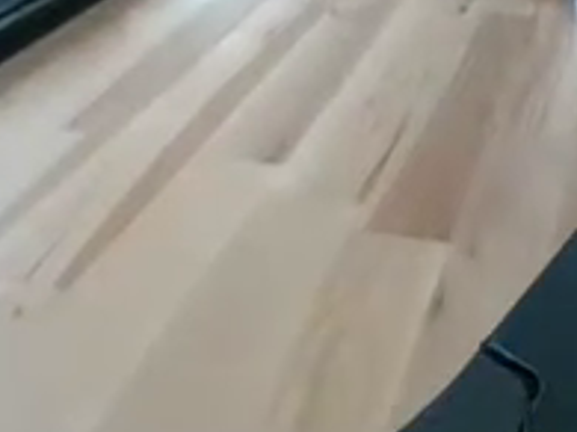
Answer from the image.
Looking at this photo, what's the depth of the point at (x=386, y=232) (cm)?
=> 41 cm
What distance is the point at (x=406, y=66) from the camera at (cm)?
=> 54 cm
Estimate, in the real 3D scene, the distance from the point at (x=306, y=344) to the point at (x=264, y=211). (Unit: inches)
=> 3 in
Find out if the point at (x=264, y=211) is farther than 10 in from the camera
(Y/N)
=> Y
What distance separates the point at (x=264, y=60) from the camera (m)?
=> 0.55 m
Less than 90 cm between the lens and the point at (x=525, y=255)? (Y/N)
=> Y
